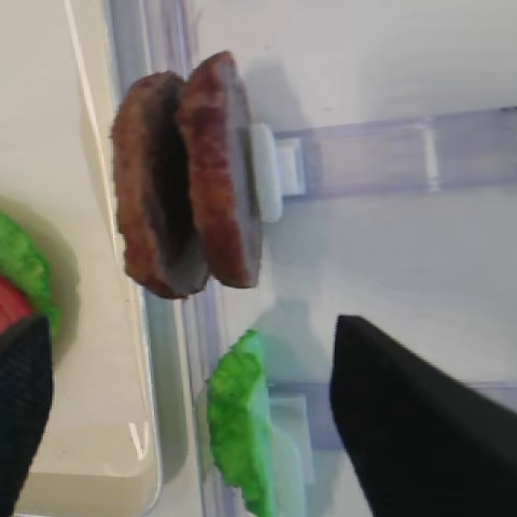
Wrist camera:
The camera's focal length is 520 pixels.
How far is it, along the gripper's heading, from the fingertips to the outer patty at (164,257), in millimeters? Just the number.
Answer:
63
